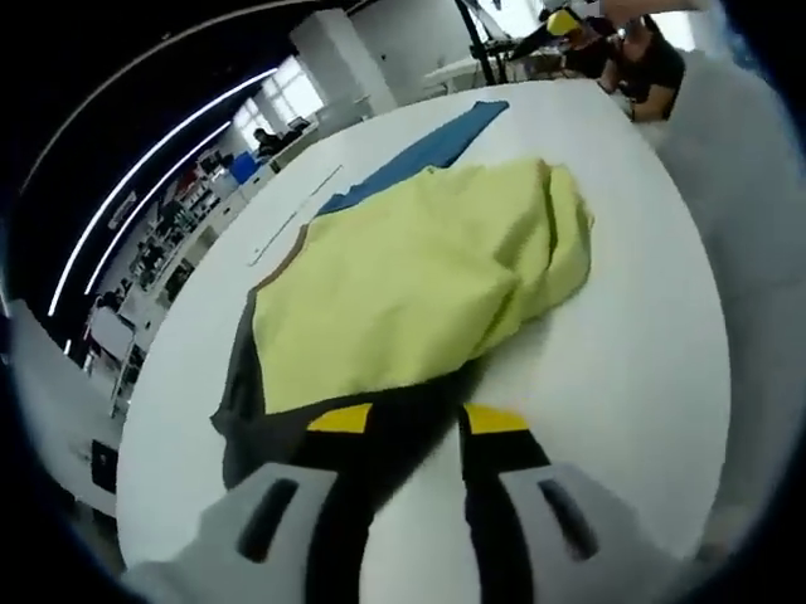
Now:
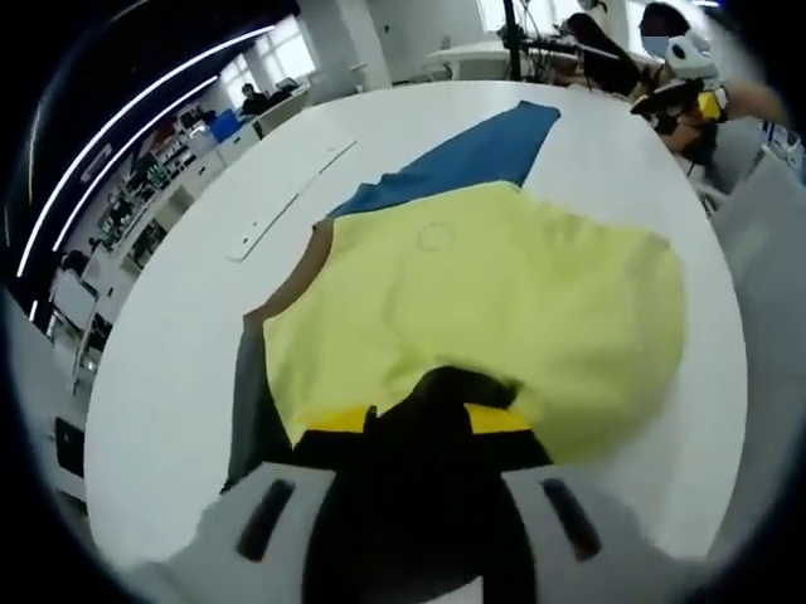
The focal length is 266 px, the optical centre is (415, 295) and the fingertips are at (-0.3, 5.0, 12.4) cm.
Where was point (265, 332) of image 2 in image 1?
[256, 300]
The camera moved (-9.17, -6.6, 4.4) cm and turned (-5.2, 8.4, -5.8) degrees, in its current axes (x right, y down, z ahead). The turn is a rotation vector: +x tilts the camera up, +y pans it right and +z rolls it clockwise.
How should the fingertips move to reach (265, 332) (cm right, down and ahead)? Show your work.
Match in image 1: (256, 300)
Lens distortion: too large to triangulate
Depth by eye: about 18.6 cm
Right of the camera: about -12.0 cm
Down from the camera: about 3.0 cm
Offset = (right, down, depth) - fingertips = (-12.0, 3.0, 18.6) - (-0.3, 5.0, 12.4) = (-11.7, -2.0, 6.2) cm
Between the fingers? no
